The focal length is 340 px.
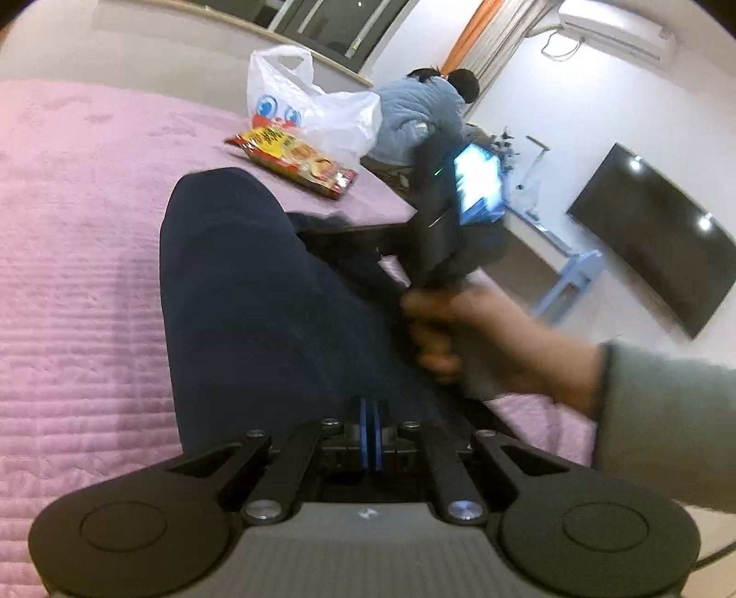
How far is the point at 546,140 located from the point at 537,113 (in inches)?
8.74

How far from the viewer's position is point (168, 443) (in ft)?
0.464

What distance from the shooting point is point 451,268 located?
21.9 centimetres

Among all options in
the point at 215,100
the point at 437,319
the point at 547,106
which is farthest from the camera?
the point at 547,106

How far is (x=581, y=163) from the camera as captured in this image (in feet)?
5.000

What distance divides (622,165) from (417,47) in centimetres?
141.1

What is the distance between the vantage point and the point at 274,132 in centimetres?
56.2

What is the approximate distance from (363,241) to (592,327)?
1.798 metres

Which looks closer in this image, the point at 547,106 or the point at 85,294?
the point at 85,294

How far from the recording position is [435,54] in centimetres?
168.8

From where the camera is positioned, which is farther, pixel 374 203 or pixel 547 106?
pixel 547 106

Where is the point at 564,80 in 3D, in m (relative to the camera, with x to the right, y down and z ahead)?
(1.265, -1.609, 1.510)

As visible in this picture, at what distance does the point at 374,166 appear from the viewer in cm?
134.8

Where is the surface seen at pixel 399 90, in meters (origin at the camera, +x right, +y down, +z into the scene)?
(0.135, -1.041, 1.234)

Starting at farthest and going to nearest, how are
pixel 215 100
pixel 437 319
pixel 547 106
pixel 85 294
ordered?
pixel 547 106 → pixel 215 100 → pixel 437 319 → pixel 85 294

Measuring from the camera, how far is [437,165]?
0.196m

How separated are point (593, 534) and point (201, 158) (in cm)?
59.4

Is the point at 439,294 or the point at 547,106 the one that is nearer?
the point at 439,294

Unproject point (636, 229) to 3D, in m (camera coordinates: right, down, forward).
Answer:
(1.357, -0.503, 1.296)

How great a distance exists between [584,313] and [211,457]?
1941mm

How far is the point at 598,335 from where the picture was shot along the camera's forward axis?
60.84 inches

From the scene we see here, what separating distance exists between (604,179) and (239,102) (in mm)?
1949

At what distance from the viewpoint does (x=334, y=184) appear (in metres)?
0.579
